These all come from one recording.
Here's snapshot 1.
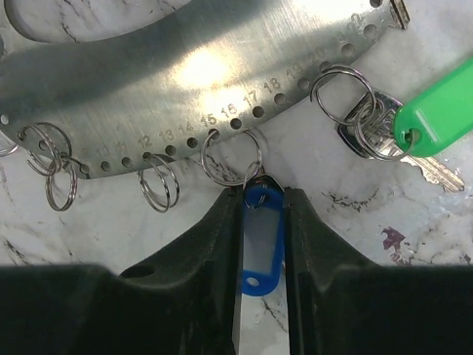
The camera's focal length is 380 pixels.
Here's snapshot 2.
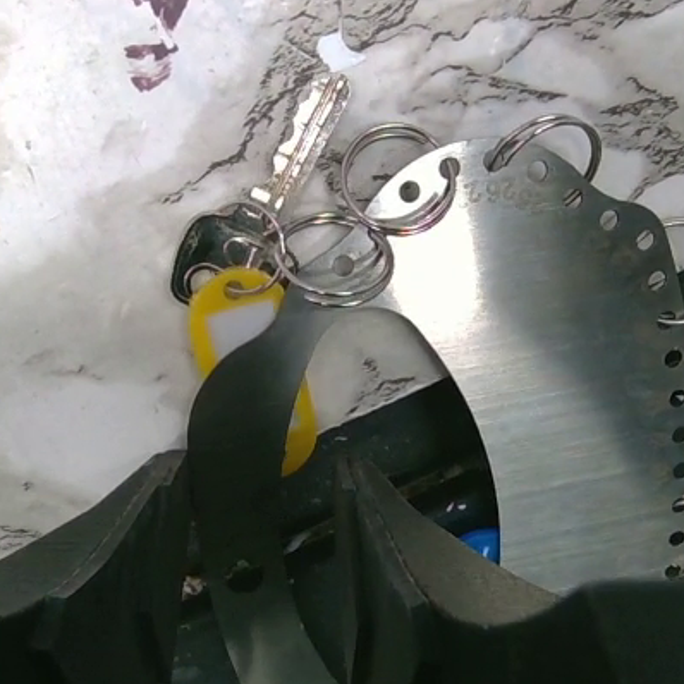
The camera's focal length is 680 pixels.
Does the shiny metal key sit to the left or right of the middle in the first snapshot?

right

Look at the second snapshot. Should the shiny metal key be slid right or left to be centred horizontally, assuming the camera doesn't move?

right

